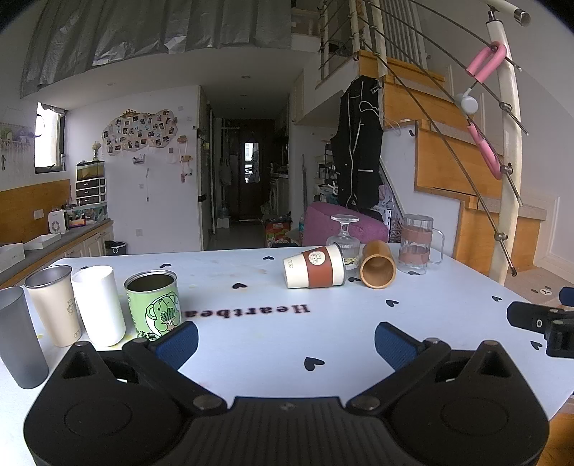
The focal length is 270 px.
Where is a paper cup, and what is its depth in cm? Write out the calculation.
Position in the image: (319, 267)
Edge pixels: (284, 273), (344, 263)
Apparent span = √((344 - 284)² + (273 - 263)²) = 61 px
Real span ≈ 10.2 cm
Distance = focal length · real span / apparent span = 270 · 10.2 / 61 = 45.1 cm
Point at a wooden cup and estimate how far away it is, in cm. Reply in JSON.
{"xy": [377, 271], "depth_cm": 49.6}
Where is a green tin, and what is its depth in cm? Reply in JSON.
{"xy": [152, 291], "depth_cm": 27.9}
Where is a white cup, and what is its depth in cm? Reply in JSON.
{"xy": [92, 284], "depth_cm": 25.0}
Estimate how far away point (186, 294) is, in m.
0.444
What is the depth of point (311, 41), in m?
1.495
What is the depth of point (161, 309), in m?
0.290
